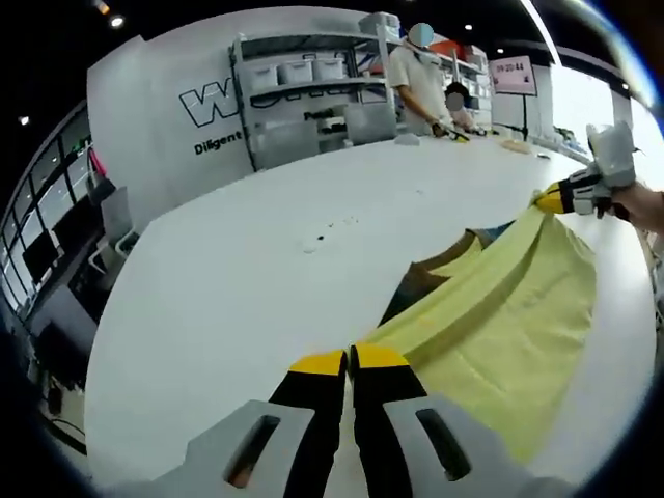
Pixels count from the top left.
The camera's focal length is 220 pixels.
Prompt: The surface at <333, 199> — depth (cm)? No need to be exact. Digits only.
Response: 44

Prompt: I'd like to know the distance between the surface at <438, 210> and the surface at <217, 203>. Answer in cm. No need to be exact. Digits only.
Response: 58

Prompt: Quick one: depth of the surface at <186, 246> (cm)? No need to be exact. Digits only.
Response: 39

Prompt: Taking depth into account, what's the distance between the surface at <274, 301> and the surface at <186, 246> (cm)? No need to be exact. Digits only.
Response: 30

